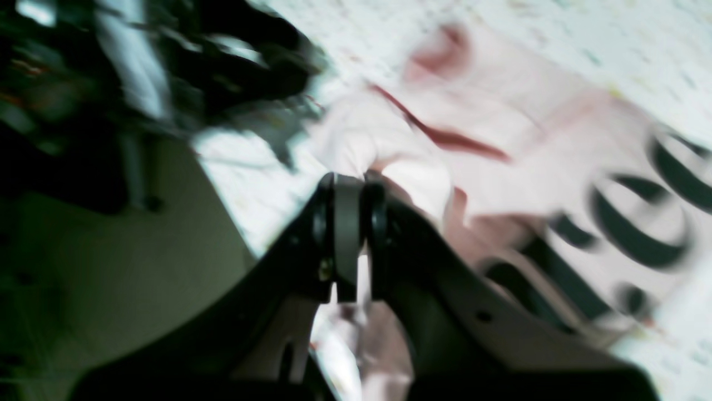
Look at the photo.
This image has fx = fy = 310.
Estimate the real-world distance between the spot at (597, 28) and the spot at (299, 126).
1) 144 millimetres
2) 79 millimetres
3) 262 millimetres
3) 262 millimetres
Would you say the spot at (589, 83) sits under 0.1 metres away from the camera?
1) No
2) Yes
1) No
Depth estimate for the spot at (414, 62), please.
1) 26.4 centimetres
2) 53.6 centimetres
1) 26.4 centimetres
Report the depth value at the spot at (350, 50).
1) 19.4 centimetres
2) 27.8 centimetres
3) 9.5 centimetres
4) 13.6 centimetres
2) 27.8 centimetres
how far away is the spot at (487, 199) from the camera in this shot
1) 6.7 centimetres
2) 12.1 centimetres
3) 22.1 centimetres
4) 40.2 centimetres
3) 22.1 centimetres
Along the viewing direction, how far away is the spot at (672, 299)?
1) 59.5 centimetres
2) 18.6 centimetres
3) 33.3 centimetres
2) 18.6 centimetres
